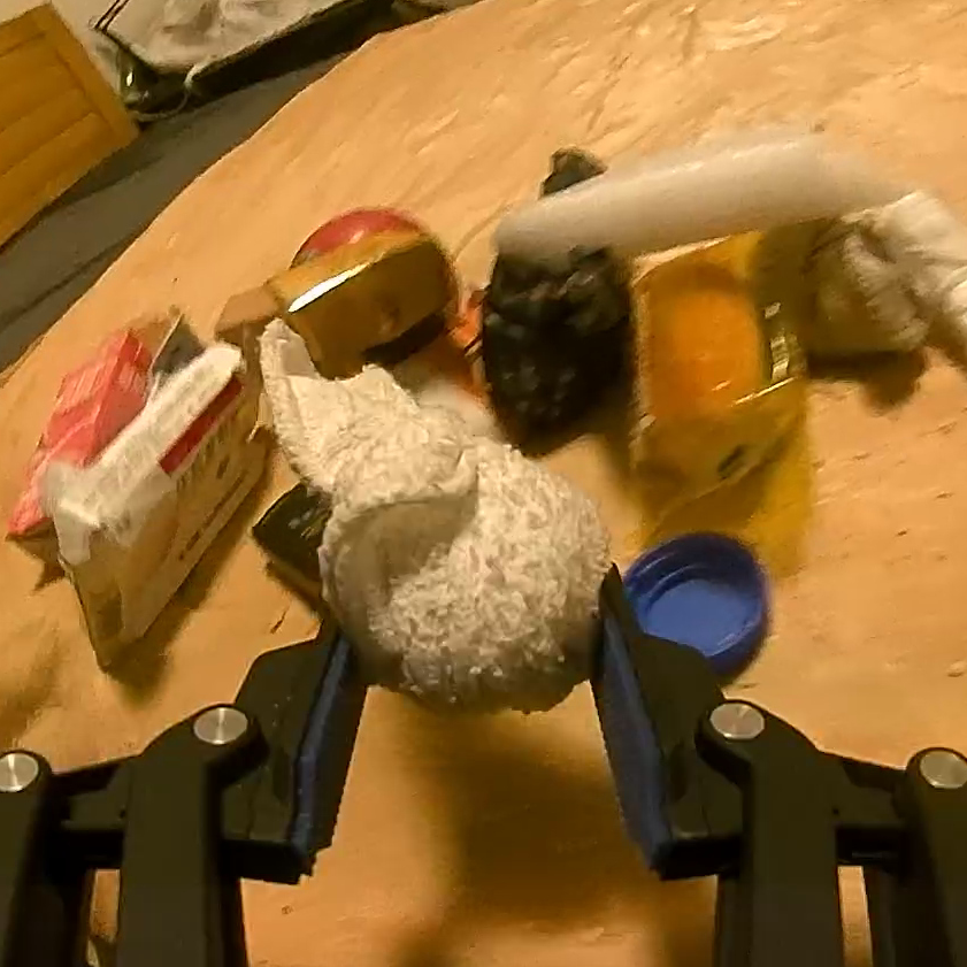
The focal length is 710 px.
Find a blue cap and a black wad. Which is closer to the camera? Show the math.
Blue cap: at (700, 600), depth ~ 17.7 cm
Black wad: at (557, 330), depth ~ 23.1 cm
Comparison: 17.7 < 23.1
Answer: blue cap
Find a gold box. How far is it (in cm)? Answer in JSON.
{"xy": [361, 307], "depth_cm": 23.9}
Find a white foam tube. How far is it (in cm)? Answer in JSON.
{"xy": [706, 192], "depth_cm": 20.7}
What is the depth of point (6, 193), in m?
1.373
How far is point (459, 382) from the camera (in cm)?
25.6
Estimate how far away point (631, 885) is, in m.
0.125
